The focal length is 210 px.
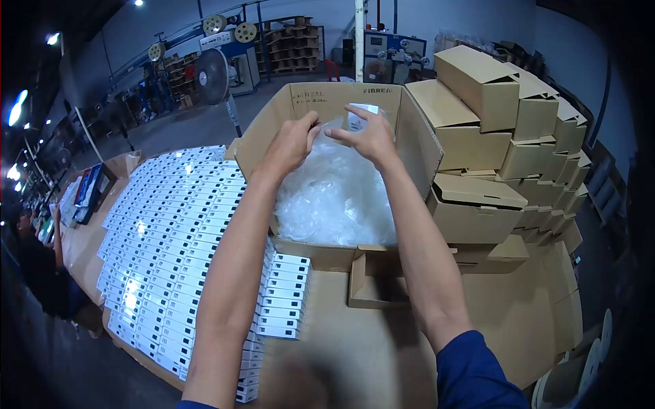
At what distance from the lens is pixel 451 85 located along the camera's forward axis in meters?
0.32

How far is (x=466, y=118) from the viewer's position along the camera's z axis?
269mm

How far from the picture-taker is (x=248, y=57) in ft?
10.71

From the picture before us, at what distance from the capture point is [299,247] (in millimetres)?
499

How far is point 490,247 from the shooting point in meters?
0.39

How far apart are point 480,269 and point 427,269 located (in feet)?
1.19

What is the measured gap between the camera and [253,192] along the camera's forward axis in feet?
0.96

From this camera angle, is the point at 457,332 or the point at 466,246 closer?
the point at 457,332

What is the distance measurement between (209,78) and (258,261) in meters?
1.43

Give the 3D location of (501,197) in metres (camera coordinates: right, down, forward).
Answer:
(0.310, -0.013, 0.264)

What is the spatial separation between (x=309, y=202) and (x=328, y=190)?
2.34 inches

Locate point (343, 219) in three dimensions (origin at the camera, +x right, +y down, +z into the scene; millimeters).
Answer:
(49, 34, 489)

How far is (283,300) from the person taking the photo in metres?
0.42

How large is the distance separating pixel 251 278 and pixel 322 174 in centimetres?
32.6

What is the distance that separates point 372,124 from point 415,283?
0.851 feet

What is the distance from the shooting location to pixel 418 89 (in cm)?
37.3

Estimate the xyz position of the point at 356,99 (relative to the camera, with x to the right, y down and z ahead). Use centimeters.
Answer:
(8.5, -26.0, 47.0)

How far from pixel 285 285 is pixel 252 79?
4.64m

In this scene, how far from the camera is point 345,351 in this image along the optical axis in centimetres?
40.7
